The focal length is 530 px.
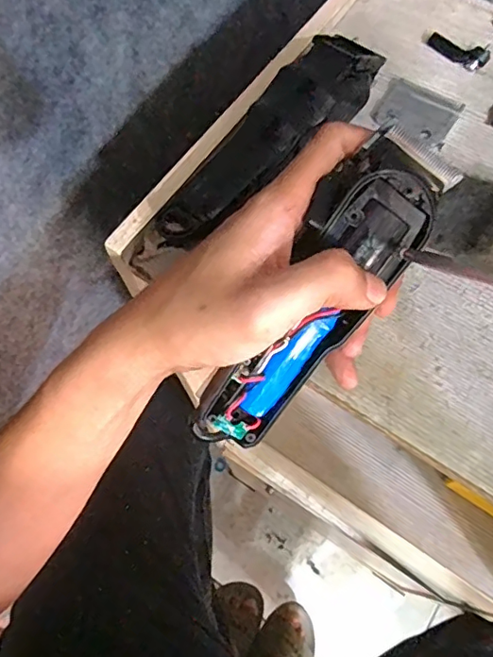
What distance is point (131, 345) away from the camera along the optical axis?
246mm

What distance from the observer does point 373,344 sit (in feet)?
0.926

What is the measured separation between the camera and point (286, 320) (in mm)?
214

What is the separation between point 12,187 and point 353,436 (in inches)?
14.85

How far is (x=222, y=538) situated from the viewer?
1.085m

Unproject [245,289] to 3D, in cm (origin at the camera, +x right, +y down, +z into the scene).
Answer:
(-0.1, -1.6, 21.8)

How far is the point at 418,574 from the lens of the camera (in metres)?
0.681

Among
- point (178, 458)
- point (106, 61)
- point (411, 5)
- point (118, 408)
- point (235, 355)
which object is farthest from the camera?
point (178, 458)

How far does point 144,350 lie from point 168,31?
349 millimetres

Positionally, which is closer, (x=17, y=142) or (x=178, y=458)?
(x=17, y=142)

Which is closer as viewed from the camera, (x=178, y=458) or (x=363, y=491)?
(x=363, y=491)

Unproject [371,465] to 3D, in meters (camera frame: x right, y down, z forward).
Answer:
(0.123, 0.135, 0.519)

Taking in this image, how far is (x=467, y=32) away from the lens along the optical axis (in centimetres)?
35.8

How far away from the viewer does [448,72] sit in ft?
1.154

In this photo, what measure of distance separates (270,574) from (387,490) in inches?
25.19

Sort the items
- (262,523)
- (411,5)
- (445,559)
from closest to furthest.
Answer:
(411,5) → (445,559) → (262,523)

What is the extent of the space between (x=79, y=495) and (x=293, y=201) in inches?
8.54

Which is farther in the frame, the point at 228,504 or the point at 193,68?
the point at 228,504

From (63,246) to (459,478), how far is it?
39.0 centimetres

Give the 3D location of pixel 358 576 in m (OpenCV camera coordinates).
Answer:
(0.217, 0.482, 1.025)

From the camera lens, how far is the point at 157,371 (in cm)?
25.5

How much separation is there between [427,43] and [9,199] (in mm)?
323

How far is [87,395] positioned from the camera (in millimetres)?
265
